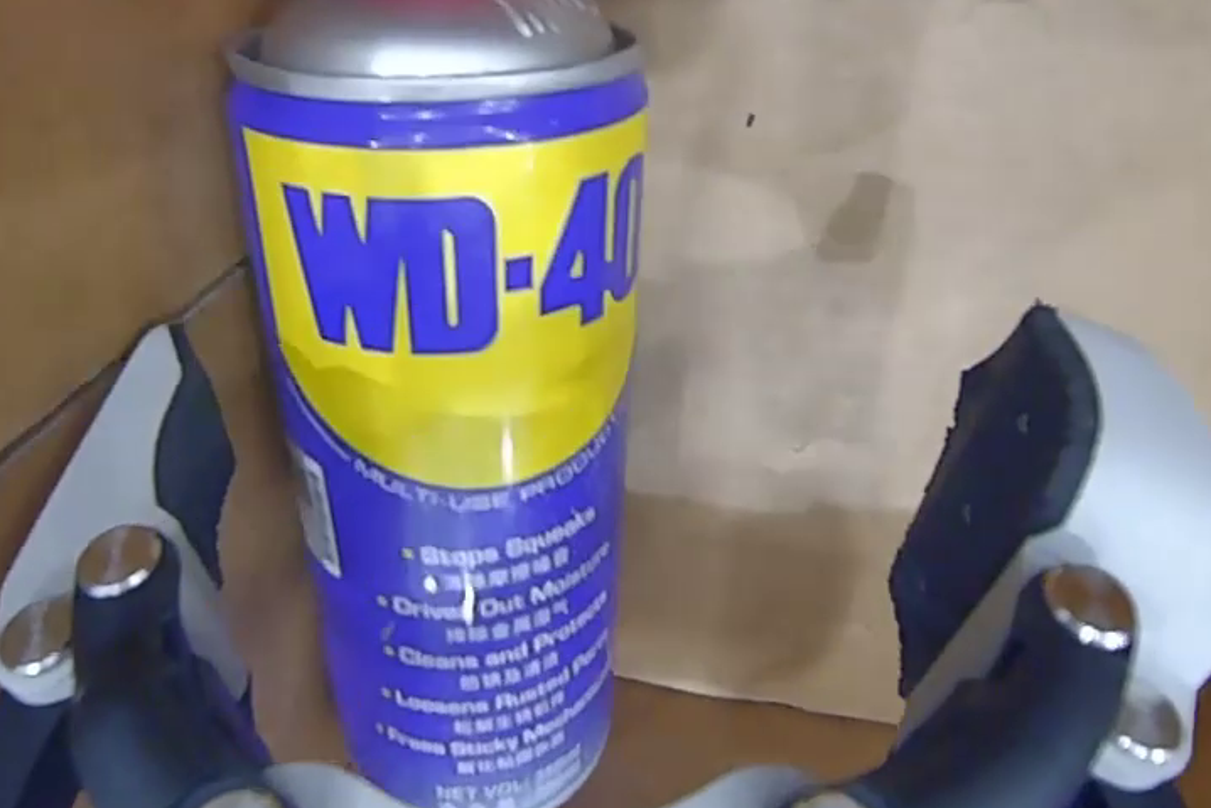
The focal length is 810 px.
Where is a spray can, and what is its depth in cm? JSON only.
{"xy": [439, 117], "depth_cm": 9.8}
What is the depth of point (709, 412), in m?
0.185
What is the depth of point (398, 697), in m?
0.138
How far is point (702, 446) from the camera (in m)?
0.189
